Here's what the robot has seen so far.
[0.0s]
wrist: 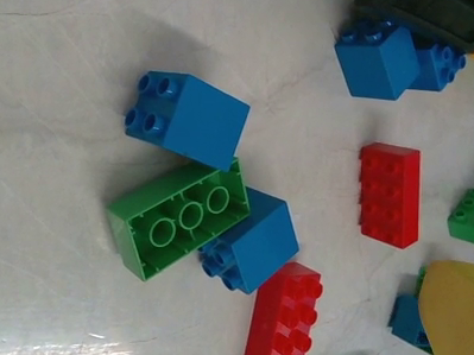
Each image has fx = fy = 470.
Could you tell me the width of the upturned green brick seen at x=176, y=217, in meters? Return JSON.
{"result_m": 0.036}
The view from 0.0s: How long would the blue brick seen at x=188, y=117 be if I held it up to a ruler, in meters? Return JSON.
{"result_m": 0.050}
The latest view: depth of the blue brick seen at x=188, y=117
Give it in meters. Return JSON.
{"result_m": 0.192}
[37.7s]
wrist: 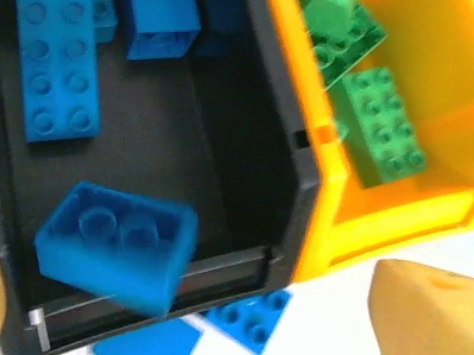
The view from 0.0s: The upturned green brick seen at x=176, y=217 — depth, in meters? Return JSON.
{"result_m": 0.208}
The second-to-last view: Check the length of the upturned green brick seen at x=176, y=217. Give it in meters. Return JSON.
{"result_m": 0.066}
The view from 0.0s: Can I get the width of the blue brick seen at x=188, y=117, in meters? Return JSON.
{"result_m": 0.032}
